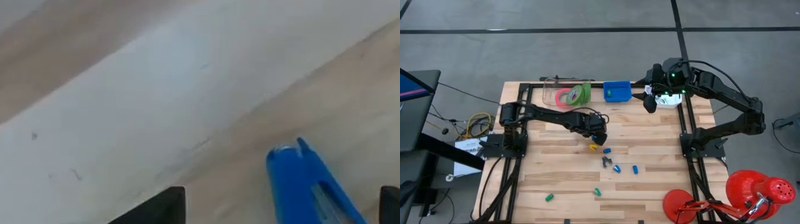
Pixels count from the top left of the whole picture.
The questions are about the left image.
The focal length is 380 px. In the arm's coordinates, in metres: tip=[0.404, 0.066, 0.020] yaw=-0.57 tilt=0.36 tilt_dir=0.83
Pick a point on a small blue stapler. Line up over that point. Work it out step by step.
Small blue stapler: pixel (310, 203)
Where the gripper would land: (278, 195)
Error right in the picture ~ 0.011 m
Error up in the picture ~ -0.002 m
Picture right, in the arm's axes = (cos(yaw), sin(yaw)) = (cos(-0.57), sin(-0.57)) = (0.842, -0.540)
Picture up, in the arm's axes = (-sin(yaw), cos(yaw)) = (0.540, 0.842)
Move = error right * picture right + error up * picture up = 0.011 * (0.842, -0.540) + (-0.002) * (0.540, 0.842) = (0.008, -0.008) m
Target = tip + move = (0.404, 0.066) + (0.008, -0.008) = (0.412, 0.058) m
Length of the move = sqrt(0.008**2 + (-0.008)**2) = 0.011 m
Already lined up (within 0.02 m)? 0.011 < 0.02, so yes
